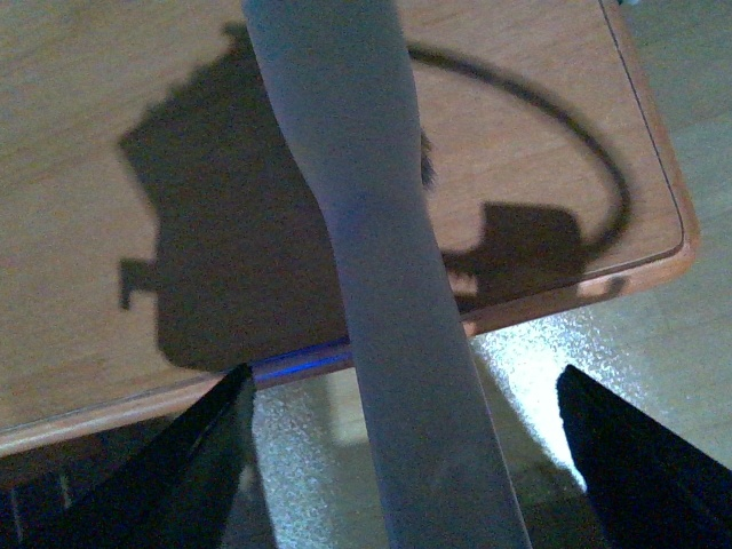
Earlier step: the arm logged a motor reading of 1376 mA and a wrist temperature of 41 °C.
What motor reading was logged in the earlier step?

1376 mA

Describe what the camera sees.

A long, smooth grey object runs down the middle of the view, above a brown wooden surface with a rounded corner. Dark shadows fall across the wood, including one shaped like a curved cable. Two dark, blurry shapes sit at the lower left and lower right, and a patch of bright light shines on the floor.

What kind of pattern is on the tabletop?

The tabletop has a brown wood-grain pattern.

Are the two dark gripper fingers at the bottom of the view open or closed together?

They are open, with a wide gap between them.

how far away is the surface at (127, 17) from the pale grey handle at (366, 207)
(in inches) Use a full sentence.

The straight-line distance between the pale grey handle at (366, 207) and the surface at (127, 17) is 6.2 inches.

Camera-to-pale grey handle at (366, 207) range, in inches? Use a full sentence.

The estimated depth of the pale grey handle at (366, 207) from the camera is 3.9 inches.

